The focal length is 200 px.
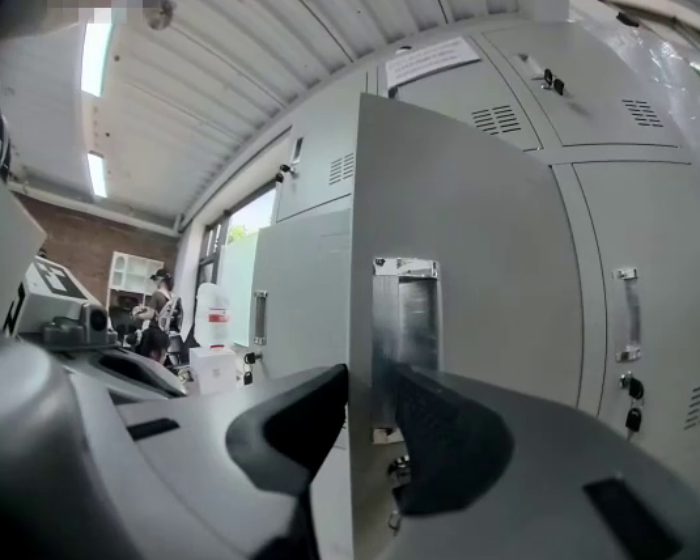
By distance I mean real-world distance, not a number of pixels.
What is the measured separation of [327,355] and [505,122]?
462mm

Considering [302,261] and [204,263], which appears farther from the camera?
[204,263]

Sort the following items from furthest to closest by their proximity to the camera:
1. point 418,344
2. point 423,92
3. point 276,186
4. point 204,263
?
1. point 204,263
2. point 276,186
3. point 423,92
4. point 418,344

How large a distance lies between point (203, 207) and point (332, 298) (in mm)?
3455

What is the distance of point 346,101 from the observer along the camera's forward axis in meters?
0.403

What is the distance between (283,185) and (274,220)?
0.103 metres

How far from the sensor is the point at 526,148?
0.564 ft

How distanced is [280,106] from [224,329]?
1.902 m

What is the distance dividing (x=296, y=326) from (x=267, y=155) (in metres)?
1.925

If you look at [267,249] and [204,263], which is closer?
[267,249]

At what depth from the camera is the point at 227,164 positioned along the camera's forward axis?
1.989 metres

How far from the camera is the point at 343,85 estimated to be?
42.6 cm

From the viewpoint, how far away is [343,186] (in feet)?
1.168

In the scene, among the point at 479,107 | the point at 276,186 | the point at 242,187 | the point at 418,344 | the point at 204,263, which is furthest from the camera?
the point at 204,263

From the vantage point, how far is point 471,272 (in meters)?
0.118

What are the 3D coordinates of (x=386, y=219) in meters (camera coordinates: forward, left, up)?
(0.117, -0.022, 0.038)

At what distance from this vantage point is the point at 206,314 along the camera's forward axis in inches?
49.67

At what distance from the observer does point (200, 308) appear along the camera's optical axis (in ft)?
4.205

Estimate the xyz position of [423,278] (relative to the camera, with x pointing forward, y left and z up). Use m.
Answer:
(0.113, -0.044, 0.001)

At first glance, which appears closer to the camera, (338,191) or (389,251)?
(389,251)

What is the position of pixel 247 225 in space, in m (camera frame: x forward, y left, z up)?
(2.284, 1.271, 0.652)

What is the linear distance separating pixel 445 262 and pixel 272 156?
2.083 meters

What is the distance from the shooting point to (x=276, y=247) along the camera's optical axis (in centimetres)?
40.0
